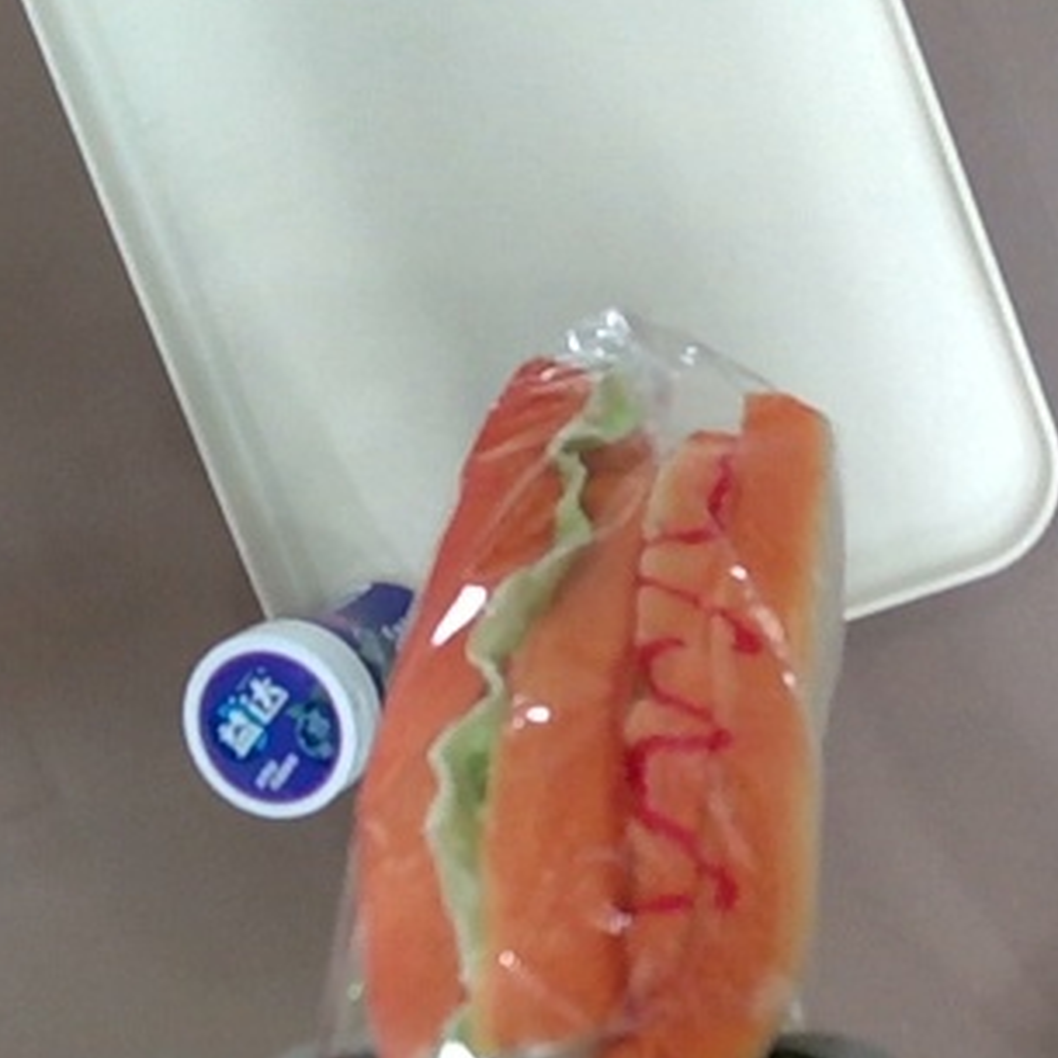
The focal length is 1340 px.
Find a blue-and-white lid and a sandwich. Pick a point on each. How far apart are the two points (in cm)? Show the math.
Blue-and-white lid: at (279, 716), depth ~ 37.9 cm
Sandwich: at (608, 785), depth ~ 13.7 cm
Gap across the image ~ 11.3 cm
Depth gap = 37.9 - 13.7 = 24.2 cm
Total distance = sqrt(gap across the image**2 + depth gap**2) = sqrt(11.3**2 + 24.2**2) = 26.7 cm
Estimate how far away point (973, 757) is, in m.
0.43
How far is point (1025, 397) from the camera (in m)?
0.41
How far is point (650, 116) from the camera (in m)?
0.41
